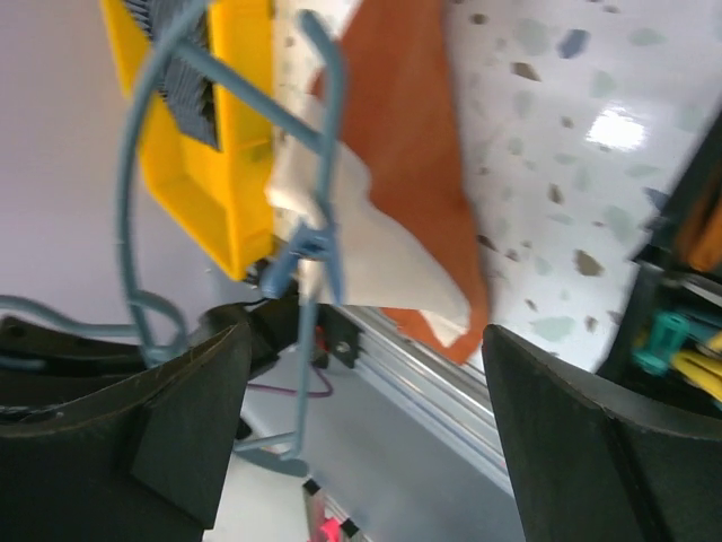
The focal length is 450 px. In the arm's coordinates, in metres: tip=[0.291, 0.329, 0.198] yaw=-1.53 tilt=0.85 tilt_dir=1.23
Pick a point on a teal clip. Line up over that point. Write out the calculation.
Teal clip: at (670, 328)
Spot straight below the gripper: (598, 187)
Error right in the picture ≈ 0.064 m
Error up in the picture ≈ -0.055 m
Picture right, in the arm's axes = (cos(yaw), sin(yaw)) = (cos(-1.53), sin(-1.53)) = (0.041, -0.999)
Picture up, in the arm's axes = (-sin(yaw), cos(yaw)) = (0.999, 0.041)
Move = error right × picture right + error up × picture up = 0.064 × (0.041, -0.999) + (-0.055) × (0.999, 0.041) = (-0.052, -0.066) m
Target = tip + move = (0.291, 0.329) + (-0.052, -0.066) = (0.239, 0.263) m
Length of the move = √((-0.052)² + (-0.066)²) = 0.084 m
Lined up already (within 0.02 m)? 0.084 ≥ 0.02, so no
